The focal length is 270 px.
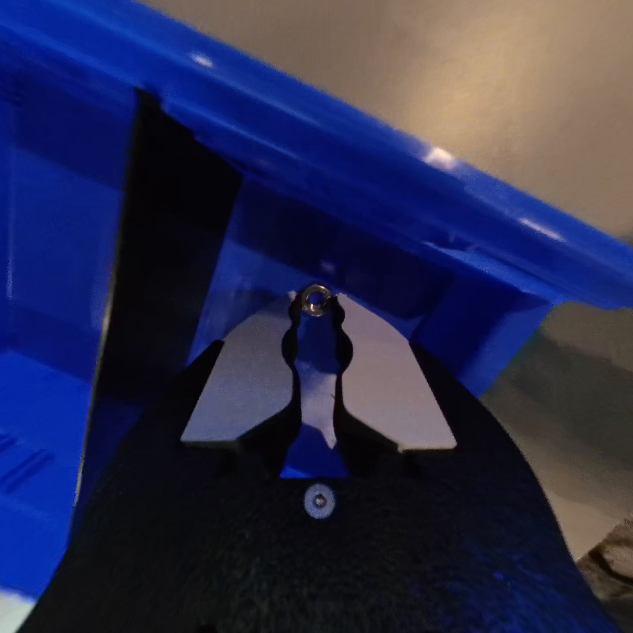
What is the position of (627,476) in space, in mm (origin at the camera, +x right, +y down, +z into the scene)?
(213, 110, 182)

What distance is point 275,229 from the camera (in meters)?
0.150

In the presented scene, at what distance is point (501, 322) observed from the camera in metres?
0.110

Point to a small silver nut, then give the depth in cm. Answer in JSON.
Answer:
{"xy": [315, 303], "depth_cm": 13.5}

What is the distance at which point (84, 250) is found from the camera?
0.546 feet

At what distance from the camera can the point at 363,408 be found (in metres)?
0.072

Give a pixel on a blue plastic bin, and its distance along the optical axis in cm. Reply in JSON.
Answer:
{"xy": [342, 164], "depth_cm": 6.0}

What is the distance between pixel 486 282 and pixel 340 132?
0.354 ft

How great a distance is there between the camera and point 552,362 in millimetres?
163

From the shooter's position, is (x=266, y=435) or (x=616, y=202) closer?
(x=266, y=435)

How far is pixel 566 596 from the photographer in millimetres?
42

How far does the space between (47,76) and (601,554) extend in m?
2.102

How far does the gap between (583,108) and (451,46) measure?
6.8cm

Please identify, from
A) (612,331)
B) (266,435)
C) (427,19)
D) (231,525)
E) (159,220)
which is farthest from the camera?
(612,331)

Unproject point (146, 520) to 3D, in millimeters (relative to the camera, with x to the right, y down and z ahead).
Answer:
(-32, 38, 49)

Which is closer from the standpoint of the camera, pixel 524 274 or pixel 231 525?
pixel 231 525

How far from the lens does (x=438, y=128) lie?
131 mm

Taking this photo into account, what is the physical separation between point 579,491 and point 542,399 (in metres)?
0.087

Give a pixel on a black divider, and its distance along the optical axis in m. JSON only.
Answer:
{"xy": [171, 239], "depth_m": 0.105}

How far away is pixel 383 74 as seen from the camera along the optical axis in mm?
126
